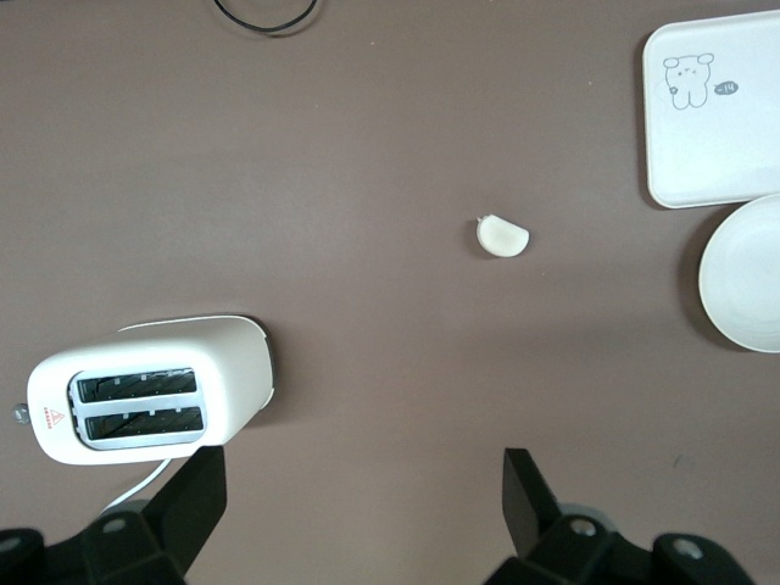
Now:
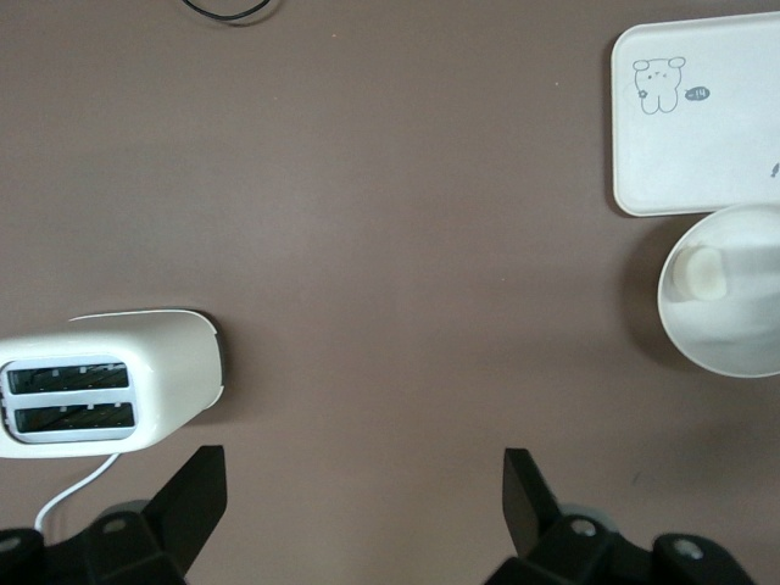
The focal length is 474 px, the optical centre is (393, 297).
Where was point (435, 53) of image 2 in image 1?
[471, 57]
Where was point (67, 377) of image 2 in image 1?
[129, 385]
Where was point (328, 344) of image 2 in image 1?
[375, 343]
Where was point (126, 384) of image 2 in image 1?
[193, 389]
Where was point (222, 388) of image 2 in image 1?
[273, 390]
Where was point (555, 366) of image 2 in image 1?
[595, 356]
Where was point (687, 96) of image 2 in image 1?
[717, 91]
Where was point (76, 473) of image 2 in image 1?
[133, 478]
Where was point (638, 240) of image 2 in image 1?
[674, 231]
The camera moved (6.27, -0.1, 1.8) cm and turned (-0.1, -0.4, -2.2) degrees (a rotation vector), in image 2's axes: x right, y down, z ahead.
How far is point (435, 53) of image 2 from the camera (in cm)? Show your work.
Match in image 1: (471, 57)
Lens distortion: small
Without the rotation = (471, 57) rotated by (0.1, 0.4, 2.2) degrees = (484, 59)
Parallax in x = 484 − 435 = 49 px
Pixels from centre = 484 − 393 = 91 px
Depth = (focal length × move right − pixels from centre × move ahead) ÷ parallax = (474 × 6.27 − 91 × 1.8) ÷ 49 = (2971.98 − 163.8) ÷ 49 = 2808.18 ÷ 49 = 57.3 cm
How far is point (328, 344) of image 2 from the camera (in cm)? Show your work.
Match in image 1: (375, 343)
Lens distortion: small
Without the rotation = (375, 343) rotated by (0.1, 0.4, 2.2) degrees = (377, 341)
Parallax in x = 377 − 328 = 49 px
Pixels from centre = 377 − 393 = -16 px
Depth = (focal length × move right − pixels from centre × move ahead) ÷ parallax = (474 × 6.27 − (-16) × 1.8) ÷ 49 = (2971.98 − (-28.8)) ÷ 49 = 3000.78 ÷ 49 = 61.2 cm
